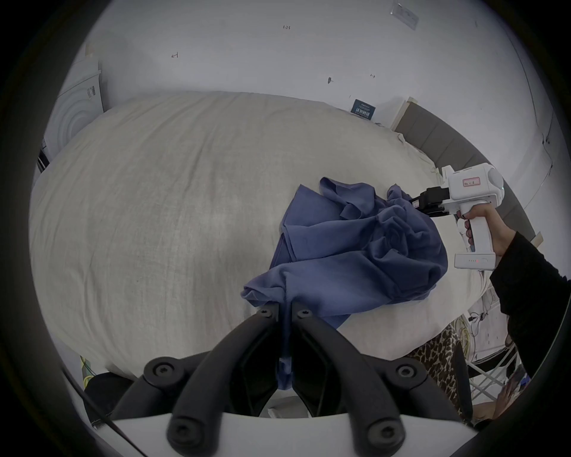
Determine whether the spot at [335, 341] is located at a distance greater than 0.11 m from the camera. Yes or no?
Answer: no
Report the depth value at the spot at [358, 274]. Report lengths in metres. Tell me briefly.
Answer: The spot at [358, 274] is at a depth of 0.199 m.
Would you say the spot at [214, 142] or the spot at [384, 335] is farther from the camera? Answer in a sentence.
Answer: In terms of distance to the camera, between the spot at [214, 142] and the spot at [384, 335] the larger belongs to the spot at [214, 142].
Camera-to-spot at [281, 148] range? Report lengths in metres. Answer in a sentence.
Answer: The distance between the lens and the spot at [281, 148] is 0.374 m.
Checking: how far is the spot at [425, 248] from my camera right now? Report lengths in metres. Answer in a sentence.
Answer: The z-distance from the camera to the spot at [425, 248] is 0.203 m.
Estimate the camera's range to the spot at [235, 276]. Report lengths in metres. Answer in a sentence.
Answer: The z-distance from the camera to the spot at [235, 276] is 0.193 m.
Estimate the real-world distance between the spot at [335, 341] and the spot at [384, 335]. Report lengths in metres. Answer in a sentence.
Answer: distance from the spot at [335, 341] to the spot at [384, 335] is roughly 0.200 m
